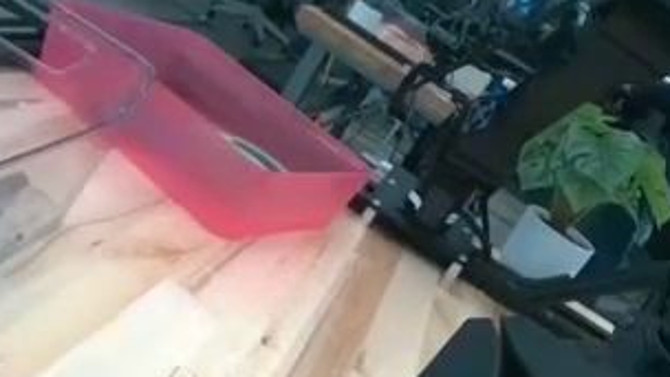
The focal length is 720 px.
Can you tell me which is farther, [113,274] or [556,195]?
[556,195]

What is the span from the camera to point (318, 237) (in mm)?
652

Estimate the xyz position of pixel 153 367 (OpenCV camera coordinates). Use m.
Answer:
(-0.093, 0.094, 0.387)

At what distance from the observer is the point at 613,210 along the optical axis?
78.2cm

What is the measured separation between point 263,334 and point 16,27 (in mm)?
362

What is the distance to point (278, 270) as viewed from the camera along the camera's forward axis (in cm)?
56.1

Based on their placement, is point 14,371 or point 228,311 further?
point 228,311

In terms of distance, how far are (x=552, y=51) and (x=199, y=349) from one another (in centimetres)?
34.4

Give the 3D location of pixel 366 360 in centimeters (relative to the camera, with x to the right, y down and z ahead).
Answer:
(2.4, 12.2, 50.3)

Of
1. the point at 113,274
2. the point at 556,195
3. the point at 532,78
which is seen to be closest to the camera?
the point at 113,274

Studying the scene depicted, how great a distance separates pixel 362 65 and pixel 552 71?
1.445 m

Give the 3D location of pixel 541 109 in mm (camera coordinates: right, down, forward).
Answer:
(182, -70, 615)

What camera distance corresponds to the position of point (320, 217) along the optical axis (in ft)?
2.150

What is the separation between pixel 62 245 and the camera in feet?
1.463

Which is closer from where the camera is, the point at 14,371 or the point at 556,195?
the point at 14,371

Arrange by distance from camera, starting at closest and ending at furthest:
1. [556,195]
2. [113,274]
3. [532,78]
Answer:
[113,274] → [532,78] → [556,195]

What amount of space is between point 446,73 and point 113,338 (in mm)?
1740

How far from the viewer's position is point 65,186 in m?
0.451

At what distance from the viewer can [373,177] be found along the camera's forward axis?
0.833 m

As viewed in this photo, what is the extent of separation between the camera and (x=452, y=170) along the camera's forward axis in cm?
74.0

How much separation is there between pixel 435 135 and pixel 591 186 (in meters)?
0.178

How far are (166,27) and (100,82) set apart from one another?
0.550 feet

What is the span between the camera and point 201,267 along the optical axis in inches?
19.79
